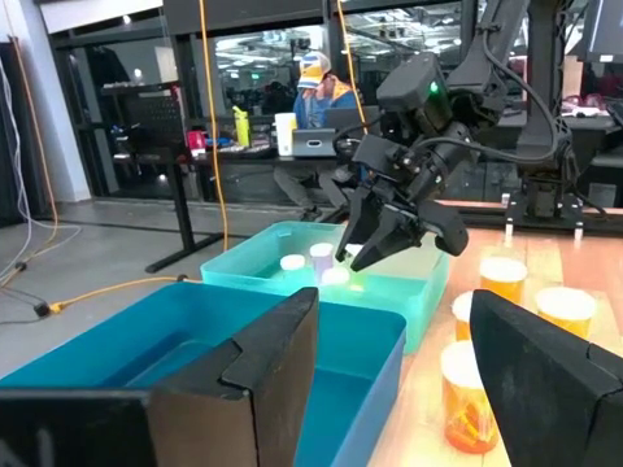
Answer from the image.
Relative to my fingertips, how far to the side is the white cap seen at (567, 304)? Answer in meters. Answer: Looks like 0.176 m right.
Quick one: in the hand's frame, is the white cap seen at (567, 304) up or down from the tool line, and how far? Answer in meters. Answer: The gripper's vertical error to the white cap seen at (567, 304), expressed in its own frame, is 0.129 m down.
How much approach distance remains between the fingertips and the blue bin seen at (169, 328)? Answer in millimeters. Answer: 279 mm more.
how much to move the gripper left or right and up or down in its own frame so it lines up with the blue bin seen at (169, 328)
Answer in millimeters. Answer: To line the gripper up with the blue bin seen at (169, 328) in its own frame, it should move 209 mm left and 182 mm down.
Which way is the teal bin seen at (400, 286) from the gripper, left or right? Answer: Going by the photo, right.
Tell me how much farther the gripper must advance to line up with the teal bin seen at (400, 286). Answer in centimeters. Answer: About 40.0 cm.
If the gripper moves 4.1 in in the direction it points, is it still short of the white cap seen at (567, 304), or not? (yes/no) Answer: yes
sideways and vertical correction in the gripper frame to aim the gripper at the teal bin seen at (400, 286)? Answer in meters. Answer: To line the gripper up with the teal bin seen at (400, 286) in its own frame, it should move 0.042 m right and 0.192 m down.
